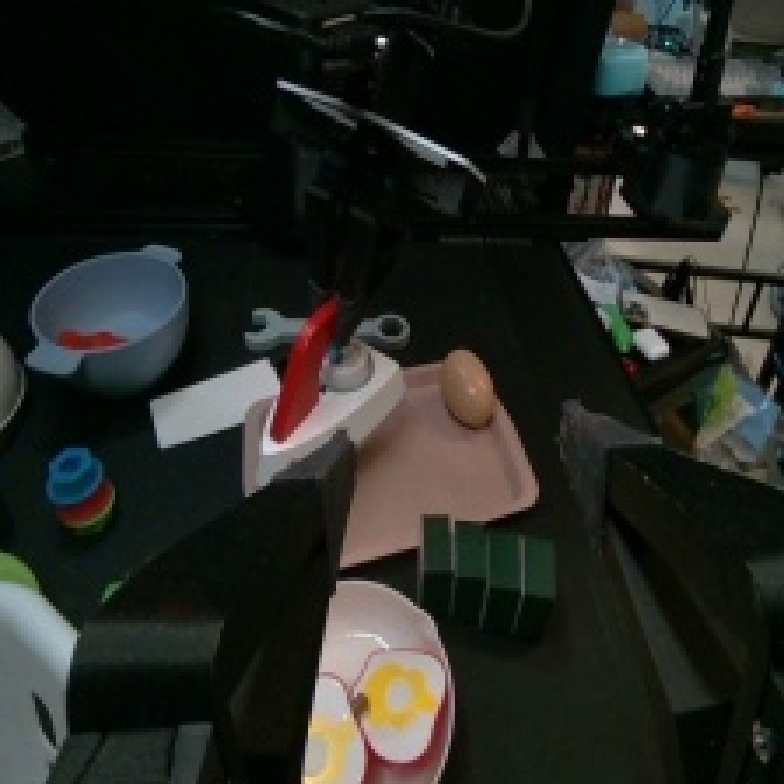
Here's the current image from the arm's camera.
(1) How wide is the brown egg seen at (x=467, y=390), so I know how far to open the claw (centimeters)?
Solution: To grasp the brown egg seen at (x=467, y=390), the gripper must open about 4.2 cm.
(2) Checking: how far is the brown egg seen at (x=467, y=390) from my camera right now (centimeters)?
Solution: In this image, the depth of the brown egg seen at (x=467, y=390) is roughly 46.9 cm.
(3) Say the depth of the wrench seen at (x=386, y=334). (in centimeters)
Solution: The wrench seen at (x=386, y=334) sits 55.3 cm from the camera.
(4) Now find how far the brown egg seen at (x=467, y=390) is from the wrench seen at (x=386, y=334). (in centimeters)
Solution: As the crow flies, the wrench seen at (x=386, y=334) to the brown egg seen at (x=467, y=390) is 12.2 cm.
